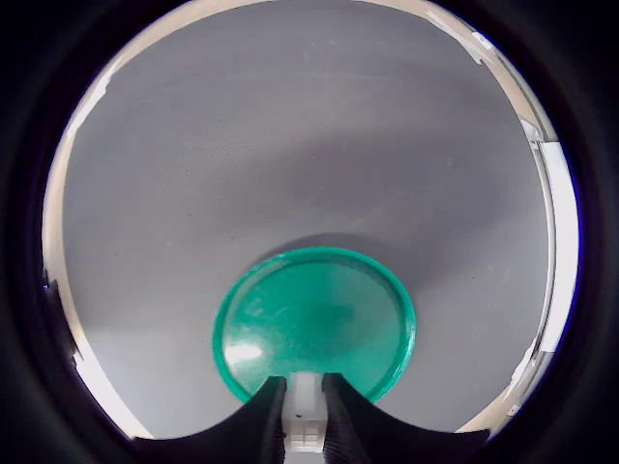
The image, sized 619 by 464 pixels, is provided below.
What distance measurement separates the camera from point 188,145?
4.07 inches

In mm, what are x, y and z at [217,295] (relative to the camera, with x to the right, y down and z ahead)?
(-39, 23, 106)

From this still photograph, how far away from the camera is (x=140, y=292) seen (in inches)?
3.97

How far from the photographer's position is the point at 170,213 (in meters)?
0.103

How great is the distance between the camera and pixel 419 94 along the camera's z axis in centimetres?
11.6

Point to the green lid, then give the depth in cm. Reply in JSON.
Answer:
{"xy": [315, 323], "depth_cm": 10.9}

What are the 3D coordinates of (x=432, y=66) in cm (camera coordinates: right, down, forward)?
(8.0, -11.5, 11.7)

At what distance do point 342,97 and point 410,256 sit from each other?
0.080 metres

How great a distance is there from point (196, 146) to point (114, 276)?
3.15 inches

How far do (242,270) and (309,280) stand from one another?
0.027 m

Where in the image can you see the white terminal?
(305, 418)

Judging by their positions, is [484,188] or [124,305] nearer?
[124,305]

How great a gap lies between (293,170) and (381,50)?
9.9 centimetres

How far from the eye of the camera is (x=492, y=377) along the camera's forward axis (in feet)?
0.423

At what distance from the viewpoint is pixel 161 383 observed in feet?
0.333

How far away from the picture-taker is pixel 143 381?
10.0 centimetres

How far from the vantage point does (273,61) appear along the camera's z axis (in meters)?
0.107
